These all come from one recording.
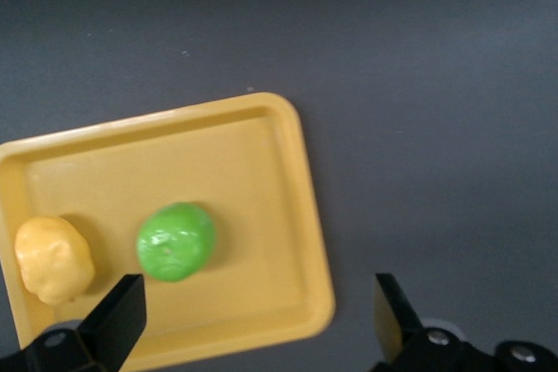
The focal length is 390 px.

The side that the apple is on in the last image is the left.
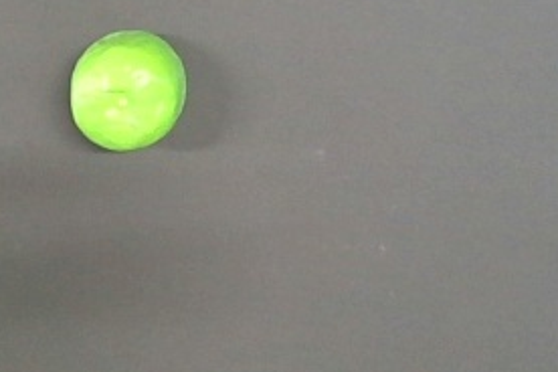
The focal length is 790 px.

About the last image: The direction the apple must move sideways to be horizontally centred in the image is right.
